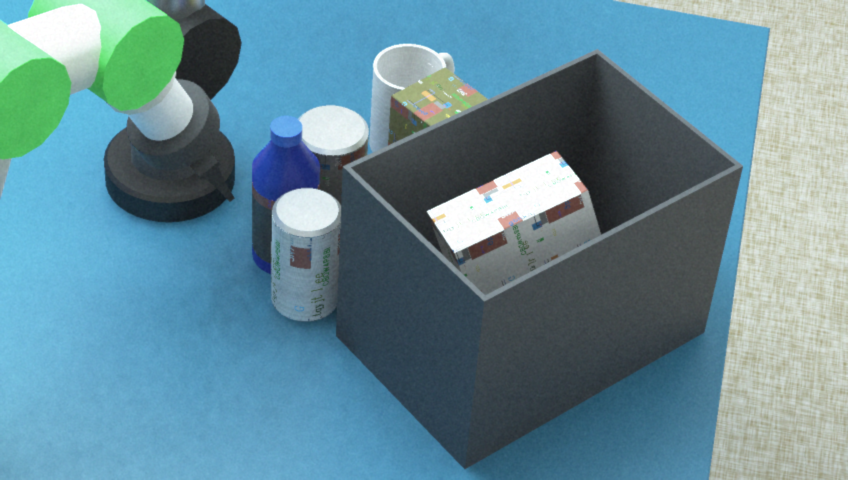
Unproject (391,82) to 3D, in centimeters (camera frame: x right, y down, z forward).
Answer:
(-3.4, -16.6, 207.2)

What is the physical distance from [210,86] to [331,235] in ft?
0.666

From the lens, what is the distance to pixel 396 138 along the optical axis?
189.1cm

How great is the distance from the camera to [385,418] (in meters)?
1.816

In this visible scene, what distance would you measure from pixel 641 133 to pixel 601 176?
0.096 metres

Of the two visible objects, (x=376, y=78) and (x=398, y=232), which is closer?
(x=398, y=232)

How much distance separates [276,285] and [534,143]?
0.284 metres

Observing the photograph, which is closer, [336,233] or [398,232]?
[398,232]

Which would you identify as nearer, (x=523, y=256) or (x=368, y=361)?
(x=523, y=256)

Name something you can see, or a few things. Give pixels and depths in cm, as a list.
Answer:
- can (305,254): 182.8 cm

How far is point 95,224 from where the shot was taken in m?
1.976

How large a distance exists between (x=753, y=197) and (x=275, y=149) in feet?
4.852

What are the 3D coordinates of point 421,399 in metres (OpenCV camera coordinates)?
(-0.002, 0.146, 1.792)

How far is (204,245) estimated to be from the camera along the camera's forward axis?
1.964 metres

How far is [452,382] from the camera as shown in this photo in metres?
1.729

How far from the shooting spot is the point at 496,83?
2.173 m

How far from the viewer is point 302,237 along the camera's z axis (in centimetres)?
181.3

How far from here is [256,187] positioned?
73.83 inches
